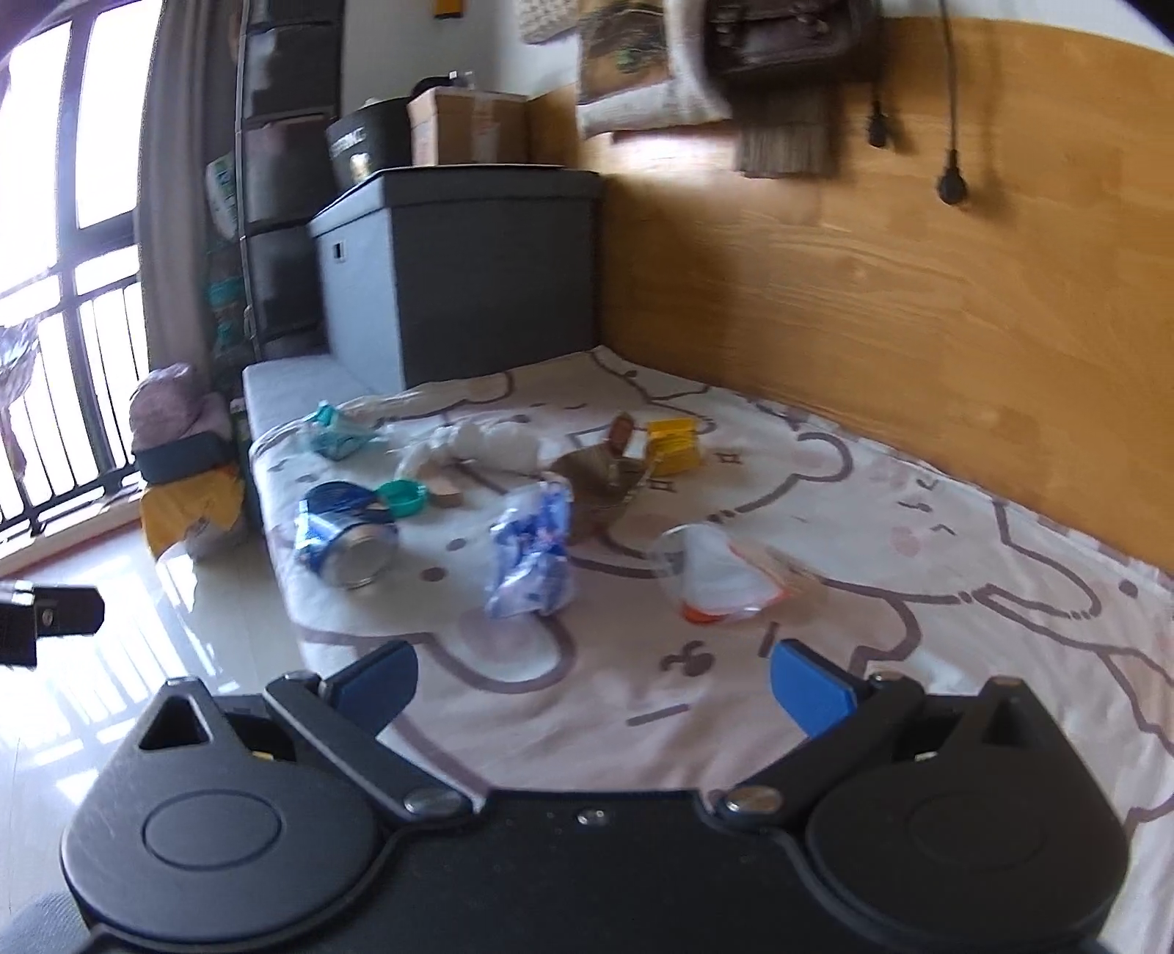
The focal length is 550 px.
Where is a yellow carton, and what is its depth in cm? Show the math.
Pixel: (672, 445)
Opposite edges: (647, 449), (700, 445)
Apparent size = √((700 - 647)² + (449 - 445)²) = 53 px
Actual size ≈ 5.4 cm
Distance from the camera = focal length × actual size / apparent size = 550 × 5.4 / 53 = 56.0 cm
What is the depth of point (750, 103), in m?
0.505
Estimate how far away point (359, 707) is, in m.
0.096
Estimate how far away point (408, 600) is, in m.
0.376
